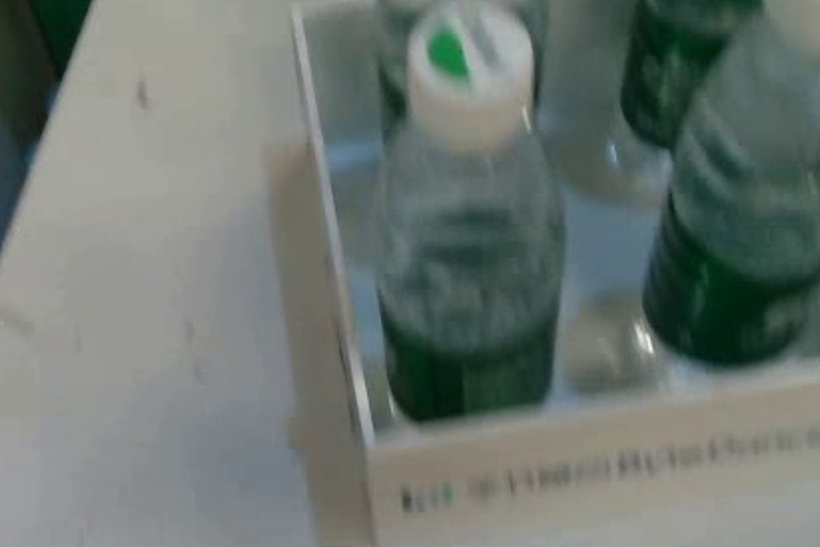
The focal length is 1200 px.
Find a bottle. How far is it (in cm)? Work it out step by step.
Pixel: (469, 196)
Endpoints: (380, 212), (561, 212)
Size in the image = 561 - 380 = 181 px
Physical size ~ 5.3 cm
Depth = focal length * physical size / size in the image = 1200 * 5.3 / 181 = 35.1 cm
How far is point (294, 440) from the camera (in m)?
0.47
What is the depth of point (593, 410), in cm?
38.1
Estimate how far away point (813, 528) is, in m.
0.44
